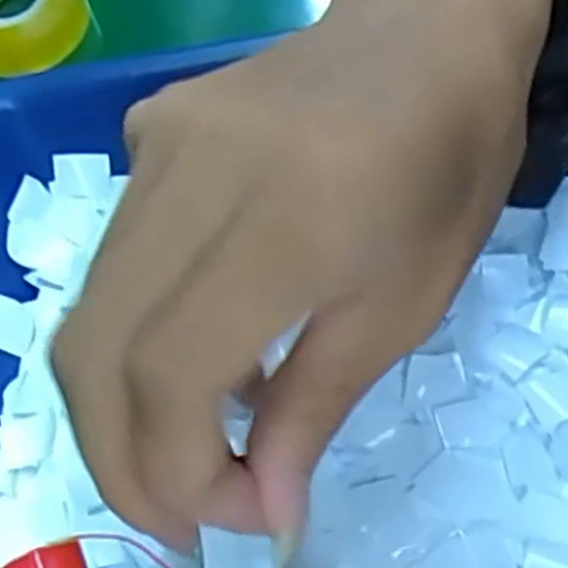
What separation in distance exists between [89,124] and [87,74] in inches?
0.71

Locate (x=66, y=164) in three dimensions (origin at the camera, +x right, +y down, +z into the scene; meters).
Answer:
(-0.080, -0.044, 0.320)

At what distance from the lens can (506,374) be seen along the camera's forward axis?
27.0 centimetres

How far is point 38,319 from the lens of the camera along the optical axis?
29.8 centimetres

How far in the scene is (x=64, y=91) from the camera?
315 mm

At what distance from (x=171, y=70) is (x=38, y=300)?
94mm

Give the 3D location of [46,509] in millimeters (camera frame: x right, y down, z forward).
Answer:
(-71, 68, 257)

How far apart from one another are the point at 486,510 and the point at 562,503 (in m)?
0.02

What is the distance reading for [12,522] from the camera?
9.96 inches

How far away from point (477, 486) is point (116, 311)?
0.14 m

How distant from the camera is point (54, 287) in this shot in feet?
1.00

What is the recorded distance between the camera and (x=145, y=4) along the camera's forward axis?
458 millimetres

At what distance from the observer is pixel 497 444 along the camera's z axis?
10.17 inches

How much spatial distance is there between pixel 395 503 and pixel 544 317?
3.07 inches

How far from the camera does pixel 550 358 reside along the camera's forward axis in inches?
10.72

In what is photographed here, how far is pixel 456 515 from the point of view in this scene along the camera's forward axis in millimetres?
251

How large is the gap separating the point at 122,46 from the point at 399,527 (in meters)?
0.33

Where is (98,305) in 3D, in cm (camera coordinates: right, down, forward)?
(-3.4, 0.4, 15.6)
